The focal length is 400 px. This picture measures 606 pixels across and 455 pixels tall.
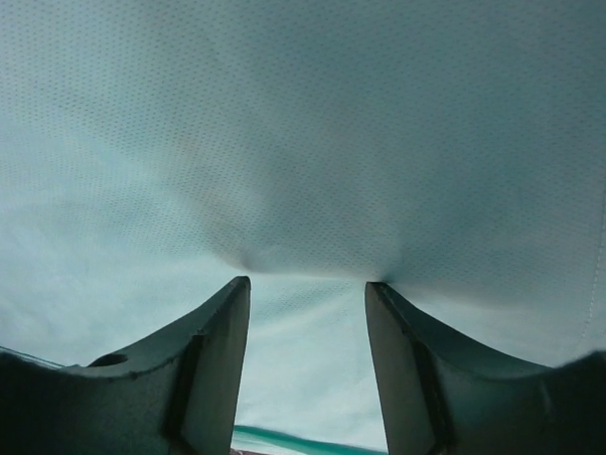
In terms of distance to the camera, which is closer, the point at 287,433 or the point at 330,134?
the point at 330,134

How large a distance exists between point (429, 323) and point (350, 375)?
5.14 inches

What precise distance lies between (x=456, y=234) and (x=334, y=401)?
171 millimetres

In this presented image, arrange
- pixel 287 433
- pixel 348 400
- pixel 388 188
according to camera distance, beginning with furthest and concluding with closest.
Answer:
pixel 287 433
pixel 348 400
pixel 388 188

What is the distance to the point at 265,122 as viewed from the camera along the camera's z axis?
10.5 cm

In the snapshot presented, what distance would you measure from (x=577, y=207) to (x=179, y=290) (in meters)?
0.16

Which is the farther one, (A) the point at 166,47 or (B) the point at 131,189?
(B) the point at 131,189

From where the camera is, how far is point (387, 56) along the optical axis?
8.4 cm

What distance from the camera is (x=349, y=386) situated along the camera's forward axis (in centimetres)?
22.4

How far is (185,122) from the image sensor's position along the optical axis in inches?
4.42

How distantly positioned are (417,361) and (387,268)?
56mm

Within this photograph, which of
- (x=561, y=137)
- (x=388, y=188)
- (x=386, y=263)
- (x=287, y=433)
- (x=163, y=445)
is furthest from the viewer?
(x=287, y=433)

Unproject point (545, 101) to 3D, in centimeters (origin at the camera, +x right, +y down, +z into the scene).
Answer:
(5.2, -2.7, 8.4)

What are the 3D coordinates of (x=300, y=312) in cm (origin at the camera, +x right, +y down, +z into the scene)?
(-0.1, 3.7, 17.0)

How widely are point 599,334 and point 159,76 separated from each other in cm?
16.6

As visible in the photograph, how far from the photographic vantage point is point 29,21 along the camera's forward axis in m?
0.10

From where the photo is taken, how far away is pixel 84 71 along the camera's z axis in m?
0.11

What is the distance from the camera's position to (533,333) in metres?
0.14

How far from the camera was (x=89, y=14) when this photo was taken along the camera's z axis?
94 mm

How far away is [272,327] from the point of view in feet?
0.62

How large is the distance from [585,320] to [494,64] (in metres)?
0.10

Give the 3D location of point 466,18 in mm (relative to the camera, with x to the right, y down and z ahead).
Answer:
(32, -41, 76)
